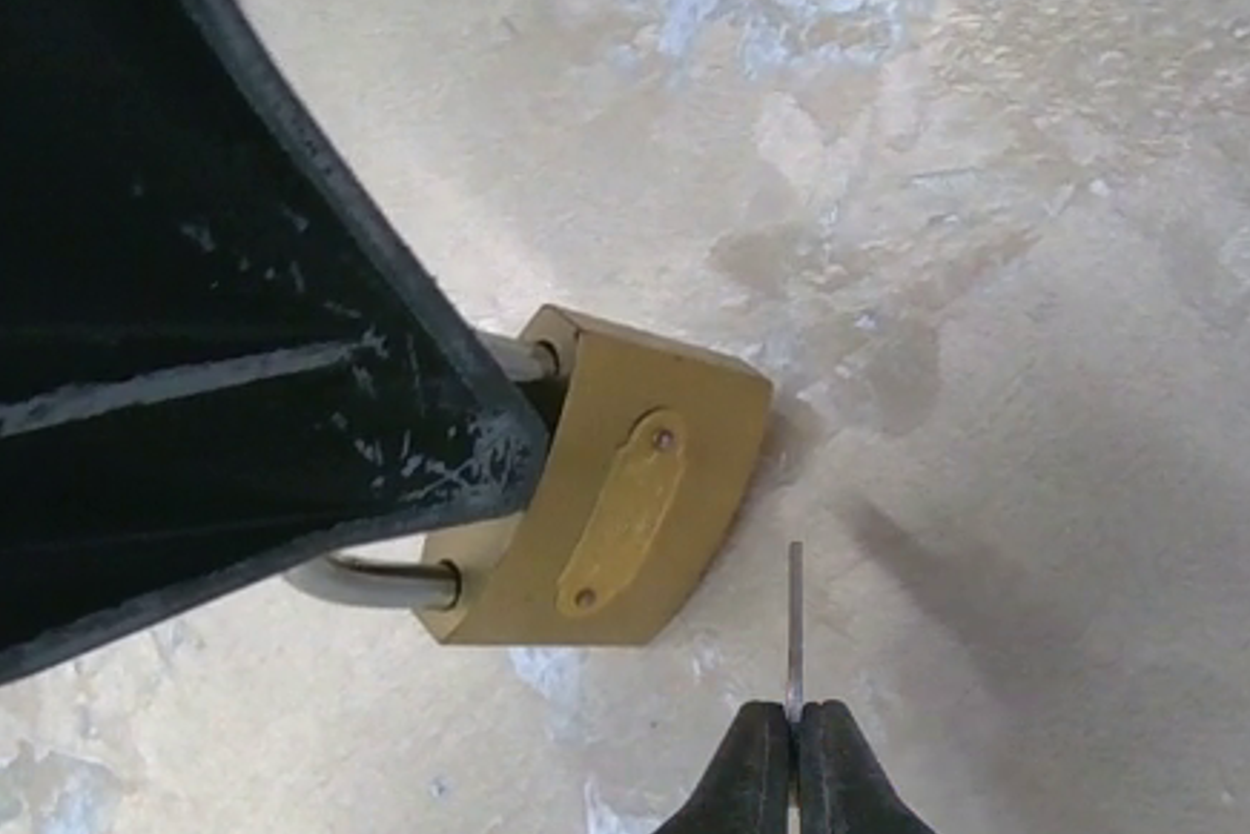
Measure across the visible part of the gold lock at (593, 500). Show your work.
Actual size ≈ 4.7 cm
Edge pixels: (527, 643), (667, 341)
Size in the image = √((667 - 527)² + (643 - 341)²) = 333 px
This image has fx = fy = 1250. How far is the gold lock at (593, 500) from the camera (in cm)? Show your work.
Distance = focal length · actual size / size in the image = 1250 · 4.7 / 333 = 17.6 cm
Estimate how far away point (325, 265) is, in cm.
11.7
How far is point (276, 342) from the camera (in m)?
0.117
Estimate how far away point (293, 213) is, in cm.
11.2
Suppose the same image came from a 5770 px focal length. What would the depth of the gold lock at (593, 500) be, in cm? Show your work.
Distance = focal length · actual size / size in the image = 5770 · 4.7 / 333 = 81.4 cm
